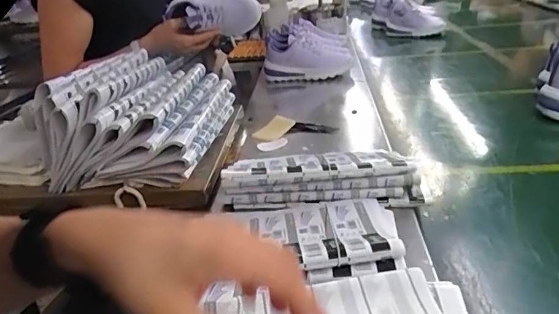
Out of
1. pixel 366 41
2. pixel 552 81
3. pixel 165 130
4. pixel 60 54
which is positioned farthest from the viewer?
pixel 366 41

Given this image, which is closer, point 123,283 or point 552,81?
point 123,283

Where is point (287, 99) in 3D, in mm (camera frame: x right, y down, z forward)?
(19, -139, 1086)

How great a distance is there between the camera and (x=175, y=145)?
55.5 centimetres

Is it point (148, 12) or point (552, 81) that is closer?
point (552, 81)

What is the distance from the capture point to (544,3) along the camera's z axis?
161.3cm

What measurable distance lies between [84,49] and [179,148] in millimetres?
500

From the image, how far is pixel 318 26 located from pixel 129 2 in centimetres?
55.7

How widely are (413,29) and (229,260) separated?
1396mm

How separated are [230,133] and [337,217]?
0.304 meters

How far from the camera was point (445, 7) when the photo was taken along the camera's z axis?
90.23 inches

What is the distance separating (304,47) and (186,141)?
23.23 inches

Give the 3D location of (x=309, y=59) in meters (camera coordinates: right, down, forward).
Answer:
(0.073, -0.235, 1.076)

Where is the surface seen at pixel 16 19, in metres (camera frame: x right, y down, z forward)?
(-1.101, -0.576, 1.867)

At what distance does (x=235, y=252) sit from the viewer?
26.9 centimetres

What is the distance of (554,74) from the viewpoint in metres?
0.824

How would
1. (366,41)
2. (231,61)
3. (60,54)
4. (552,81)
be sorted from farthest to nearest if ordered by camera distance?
(231,61) → (366,41) → (60,54) → (552,81)

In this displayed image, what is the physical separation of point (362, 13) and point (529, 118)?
1.489 metres

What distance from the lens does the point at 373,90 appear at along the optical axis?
1025 millimetres

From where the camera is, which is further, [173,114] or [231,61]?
[231,61]

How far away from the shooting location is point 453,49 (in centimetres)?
132.6

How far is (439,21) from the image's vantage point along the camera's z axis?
1.489 metres

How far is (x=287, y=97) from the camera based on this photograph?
42.77 inches
